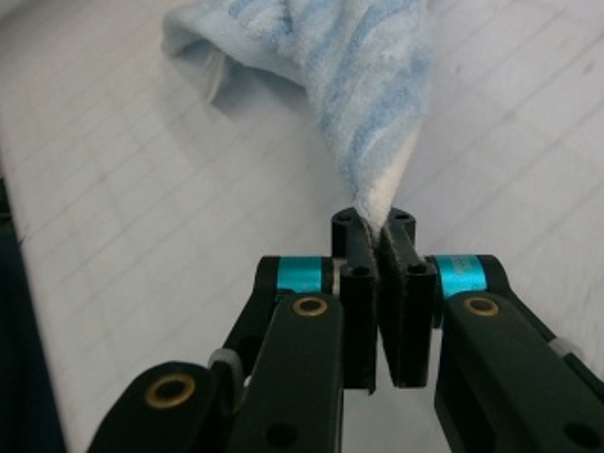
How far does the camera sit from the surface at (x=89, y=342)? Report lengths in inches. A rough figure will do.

Roughly 6 inches.

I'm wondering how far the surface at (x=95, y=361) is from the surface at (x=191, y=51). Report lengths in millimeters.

Roughly 163 millimeters.

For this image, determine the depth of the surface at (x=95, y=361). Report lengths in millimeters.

Around 158 millimeters.

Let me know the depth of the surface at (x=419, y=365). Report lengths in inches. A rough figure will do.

That's 3 inches.

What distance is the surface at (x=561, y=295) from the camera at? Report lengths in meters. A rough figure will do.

0.11 meters, roughly.

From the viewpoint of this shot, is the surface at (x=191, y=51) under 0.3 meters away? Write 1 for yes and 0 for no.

1

